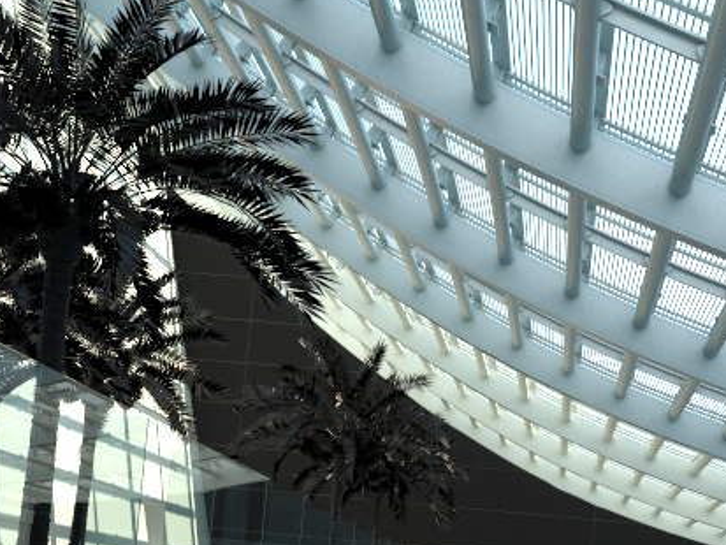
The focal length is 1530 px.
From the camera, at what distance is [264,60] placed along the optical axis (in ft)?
64.9

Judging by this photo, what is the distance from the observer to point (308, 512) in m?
22.4

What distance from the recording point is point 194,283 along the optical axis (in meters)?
46.4

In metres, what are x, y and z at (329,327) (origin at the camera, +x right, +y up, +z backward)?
(-0.96, -1.63, -45.02)

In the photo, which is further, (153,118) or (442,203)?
(442,203)

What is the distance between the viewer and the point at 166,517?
14.5 metres

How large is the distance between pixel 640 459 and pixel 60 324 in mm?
18792

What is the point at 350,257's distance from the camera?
26.5 metres

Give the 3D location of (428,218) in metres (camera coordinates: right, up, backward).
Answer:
(0.84, 0.66, -20.17)

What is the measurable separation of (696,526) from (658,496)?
6.26 metres

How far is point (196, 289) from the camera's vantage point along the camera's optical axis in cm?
4633

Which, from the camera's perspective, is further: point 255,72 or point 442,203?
point 255,72

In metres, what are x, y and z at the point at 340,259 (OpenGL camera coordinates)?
(-0.38, 0.18, -26.50)

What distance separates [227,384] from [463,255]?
26.3 meters

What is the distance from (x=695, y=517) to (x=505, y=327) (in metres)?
13.1

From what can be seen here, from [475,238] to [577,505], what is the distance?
25.0m

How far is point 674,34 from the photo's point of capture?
10911 millimetres

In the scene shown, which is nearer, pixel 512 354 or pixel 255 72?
pixel 255 72

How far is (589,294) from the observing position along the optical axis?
19693 millimetres

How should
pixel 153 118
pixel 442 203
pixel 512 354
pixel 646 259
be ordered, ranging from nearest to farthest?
1. pixel 153 118
2. pixel 646 259
3. pixel 442 203
4. pixel 512 354

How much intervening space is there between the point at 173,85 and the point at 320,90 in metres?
8.40

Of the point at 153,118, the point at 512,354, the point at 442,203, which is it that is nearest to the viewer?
the point at 153,118

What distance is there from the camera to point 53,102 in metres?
14.8
